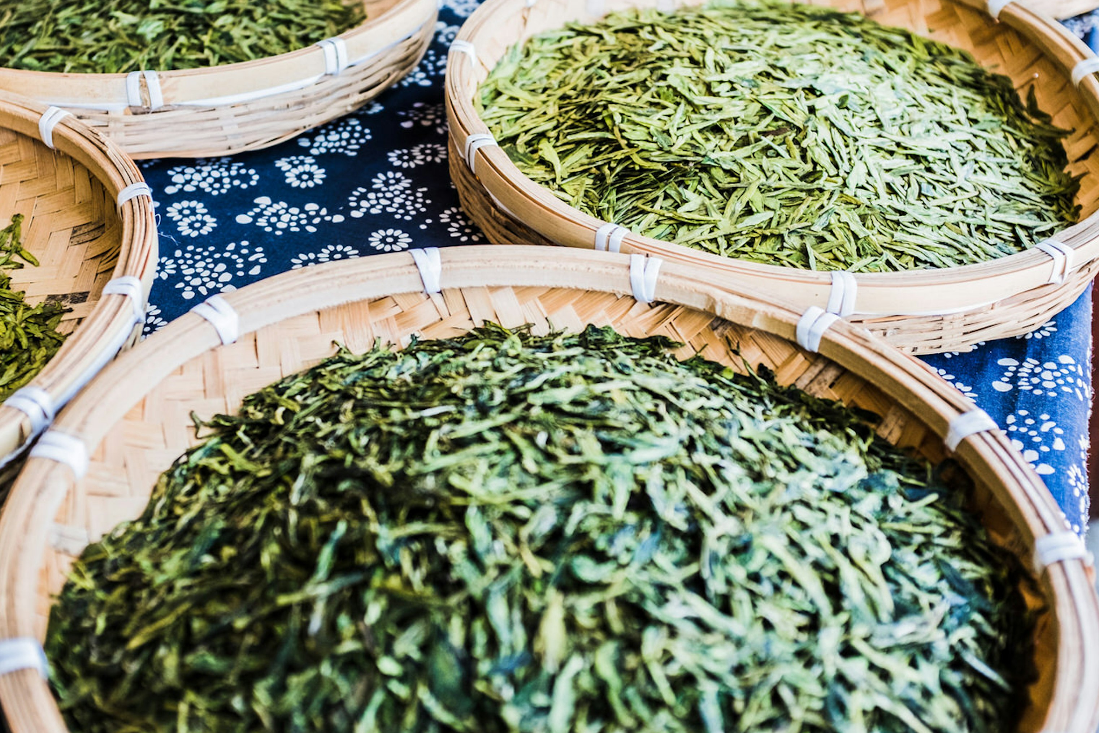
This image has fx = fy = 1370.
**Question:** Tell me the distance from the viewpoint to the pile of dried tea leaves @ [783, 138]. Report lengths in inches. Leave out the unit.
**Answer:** 26.2

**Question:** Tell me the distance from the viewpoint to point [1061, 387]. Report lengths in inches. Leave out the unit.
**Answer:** 24.3

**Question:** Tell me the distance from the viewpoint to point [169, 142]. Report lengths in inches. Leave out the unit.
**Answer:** 27.7

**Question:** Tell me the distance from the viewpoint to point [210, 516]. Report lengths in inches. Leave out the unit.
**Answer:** 20.5

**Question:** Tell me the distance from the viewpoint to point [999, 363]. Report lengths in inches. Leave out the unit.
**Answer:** 24.6

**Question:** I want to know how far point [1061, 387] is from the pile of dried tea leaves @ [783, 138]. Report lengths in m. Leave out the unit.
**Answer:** 0.171

